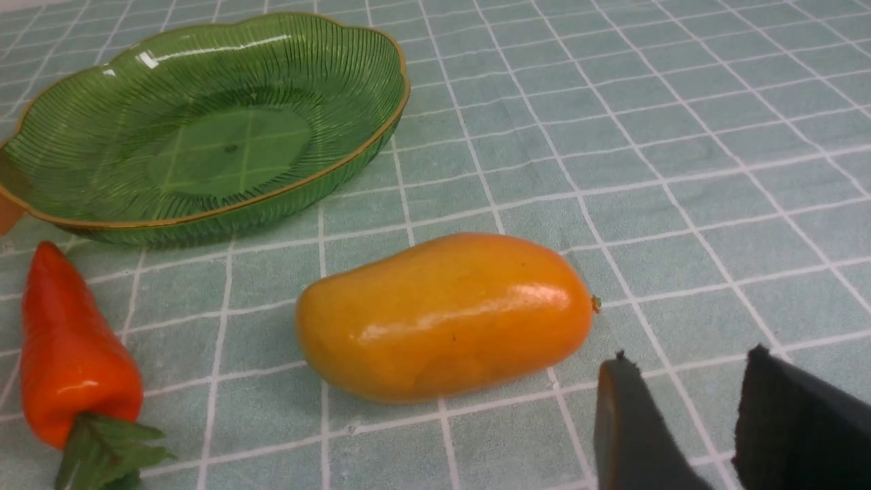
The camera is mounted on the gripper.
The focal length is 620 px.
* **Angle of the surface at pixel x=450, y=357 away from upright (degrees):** 20
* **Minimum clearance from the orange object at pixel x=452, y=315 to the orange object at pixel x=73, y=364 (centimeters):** 6.6
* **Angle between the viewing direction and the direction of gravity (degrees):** 49
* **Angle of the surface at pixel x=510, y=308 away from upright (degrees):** 50
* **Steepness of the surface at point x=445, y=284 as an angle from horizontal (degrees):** 11
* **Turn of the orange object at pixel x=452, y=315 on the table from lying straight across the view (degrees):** 10
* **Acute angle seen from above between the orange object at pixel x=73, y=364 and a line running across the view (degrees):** 60
